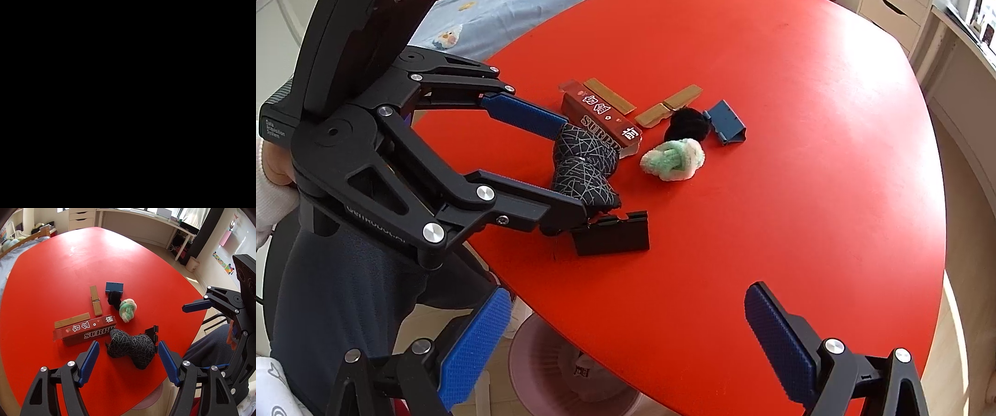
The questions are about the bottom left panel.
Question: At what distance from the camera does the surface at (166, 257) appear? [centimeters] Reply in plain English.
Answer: The surface at (166, 257) has a depth from the camera of 146.9cm.

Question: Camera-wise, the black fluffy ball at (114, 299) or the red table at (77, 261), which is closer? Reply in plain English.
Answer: For the black fluffy ball at (114, 299) versus the red table at (77, 261), closer to the camera is the black fluffy ball.

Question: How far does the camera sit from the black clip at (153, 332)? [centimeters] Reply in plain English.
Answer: The range from the camera to the black clip at (153, 332) is 13.9cm.

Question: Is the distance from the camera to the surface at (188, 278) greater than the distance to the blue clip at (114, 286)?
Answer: yes

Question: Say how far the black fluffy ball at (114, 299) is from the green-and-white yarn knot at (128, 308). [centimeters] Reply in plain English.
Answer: In the real scene, the black fluffy ball at (114, 299) and the green-and-white yarn knot at (128, 308) are separated by 2.5cm, point to point.

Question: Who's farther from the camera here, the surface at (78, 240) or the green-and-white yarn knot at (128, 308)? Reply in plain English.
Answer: Between the surface at (78, 240) and the green-and-white yarn knot at (128, 308), the greater distance from the camera belongs to the surface at (78, 240).

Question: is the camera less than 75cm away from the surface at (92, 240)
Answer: yes

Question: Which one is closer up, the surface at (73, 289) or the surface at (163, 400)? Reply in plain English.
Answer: Comparing the surface at (73, 289) with the surface at (163, 400), the nearer to the camera is the surface at (73, 289).

